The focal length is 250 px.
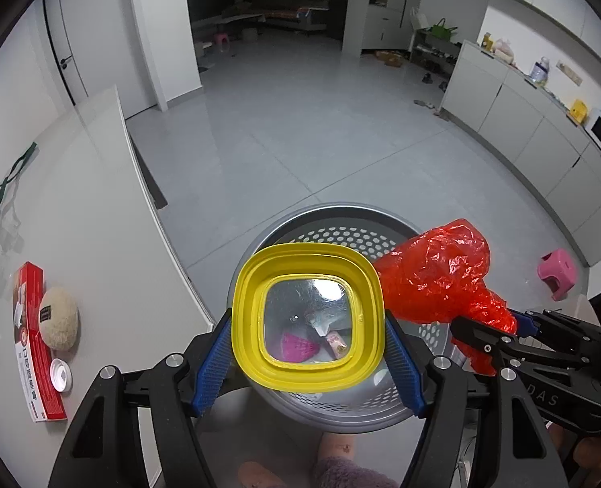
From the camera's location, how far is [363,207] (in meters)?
0.30

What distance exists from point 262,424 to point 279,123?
69.16 inches

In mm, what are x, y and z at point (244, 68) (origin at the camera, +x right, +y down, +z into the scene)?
(-657, -2028, 2261)

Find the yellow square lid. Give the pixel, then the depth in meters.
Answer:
(309, 262), 0.125 meters

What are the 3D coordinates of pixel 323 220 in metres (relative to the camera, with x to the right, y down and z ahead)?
(0.030, -0.030, 0.314)

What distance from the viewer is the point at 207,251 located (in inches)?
42.62

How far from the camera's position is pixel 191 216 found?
1181mm

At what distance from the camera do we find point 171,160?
4.640ft

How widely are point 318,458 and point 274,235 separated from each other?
0.84 metres

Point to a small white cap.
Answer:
[62,375]

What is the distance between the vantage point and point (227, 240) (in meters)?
1.11

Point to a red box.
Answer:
(31, 342)

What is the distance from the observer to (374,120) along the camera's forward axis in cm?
166.2

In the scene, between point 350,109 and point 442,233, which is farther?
point 350,109

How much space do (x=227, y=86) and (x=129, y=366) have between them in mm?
2512

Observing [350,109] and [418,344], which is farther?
[350,109]

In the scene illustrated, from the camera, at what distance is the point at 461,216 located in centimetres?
121.7

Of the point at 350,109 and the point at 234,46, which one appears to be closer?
the point at 350,109

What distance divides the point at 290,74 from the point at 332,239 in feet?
8.15

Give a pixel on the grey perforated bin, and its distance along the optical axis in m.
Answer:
[349, 238], 0.344 m

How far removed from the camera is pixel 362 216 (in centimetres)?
31.1
